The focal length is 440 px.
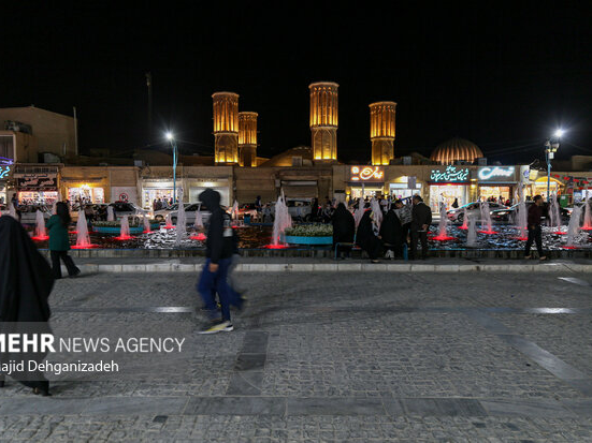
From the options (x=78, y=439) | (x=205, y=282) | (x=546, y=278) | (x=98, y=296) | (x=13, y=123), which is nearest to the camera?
(x=78, y=439)

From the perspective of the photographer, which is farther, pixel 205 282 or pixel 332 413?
pixel 205 282

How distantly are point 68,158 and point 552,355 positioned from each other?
41667 mm

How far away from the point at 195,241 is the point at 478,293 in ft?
33.4

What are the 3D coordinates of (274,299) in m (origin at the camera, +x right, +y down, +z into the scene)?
(-0.36, 1.29, 7.28)

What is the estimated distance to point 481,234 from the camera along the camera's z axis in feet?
60.9

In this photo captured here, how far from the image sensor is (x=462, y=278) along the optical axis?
9444 millimetres

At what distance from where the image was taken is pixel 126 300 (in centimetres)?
714

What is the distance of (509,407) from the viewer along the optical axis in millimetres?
3538

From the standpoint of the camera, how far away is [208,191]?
5.27 m

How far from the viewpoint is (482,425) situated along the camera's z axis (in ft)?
10.6

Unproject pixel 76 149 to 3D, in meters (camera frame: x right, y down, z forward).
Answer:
(-21.94, -7.20, 43.97)

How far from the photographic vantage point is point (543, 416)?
3.39 m

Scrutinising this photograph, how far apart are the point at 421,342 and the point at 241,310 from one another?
2.41m

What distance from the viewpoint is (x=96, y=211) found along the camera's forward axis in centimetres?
2674

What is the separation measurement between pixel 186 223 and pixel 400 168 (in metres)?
20.3

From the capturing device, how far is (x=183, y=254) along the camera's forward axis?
11870 mm

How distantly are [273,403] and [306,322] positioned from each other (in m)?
2.41

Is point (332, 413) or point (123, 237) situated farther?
point (123, 237)

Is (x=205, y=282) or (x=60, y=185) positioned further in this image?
(x=60, y=185)

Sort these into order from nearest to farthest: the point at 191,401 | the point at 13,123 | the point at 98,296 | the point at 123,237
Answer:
the point at 191,401 → the point at 98,296 → the point at 123,237 → the point at 13,123

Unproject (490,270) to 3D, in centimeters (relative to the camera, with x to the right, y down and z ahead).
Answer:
(448, 114, 1037)

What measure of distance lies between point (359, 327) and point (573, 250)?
29.4 ft
